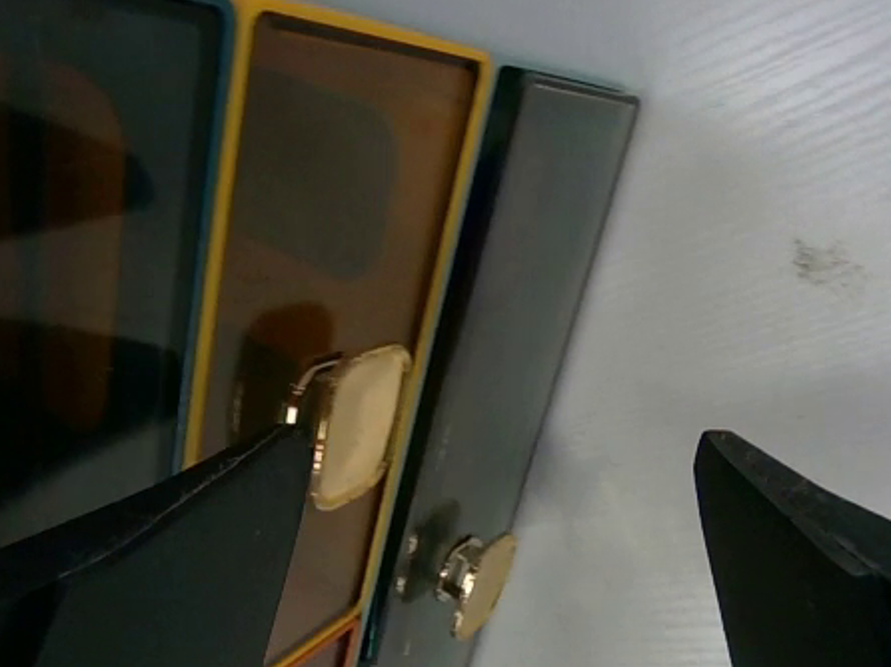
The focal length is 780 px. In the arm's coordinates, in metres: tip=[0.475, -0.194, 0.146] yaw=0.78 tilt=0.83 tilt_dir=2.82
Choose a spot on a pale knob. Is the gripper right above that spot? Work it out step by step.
Pale knob: at (478, 580)
Spot straight below the gripper: (681, 353)
Error right in the picture ≈ -0.053 m
Error up in the picture ≈ -0.072 m
Picture right, in the arm's axes = (cos(yaw), sin(yaw)) = (cos(0.78), sin(0.78)) = (0.711, 0.703)
Picture up, in the arm's axes = (-sin(yaw), cos(yaw)) = (-0.703, 0.711)
Move = error right × picture right + error up × picture up = -0.053 × (0.711, 0.703) + (-0.072) × (-0.703, 0.711) = (0.013, -0.088) m
Target = tip + move = (0.475, -0.194) + (0.013, -0.088) = (0.488, -0.282) m
Distance to move = √(0.013² + (-0.088)²) = 0.089 m
Lined up (within 0.02 m)? 0.089 ≥ 0.02, so no
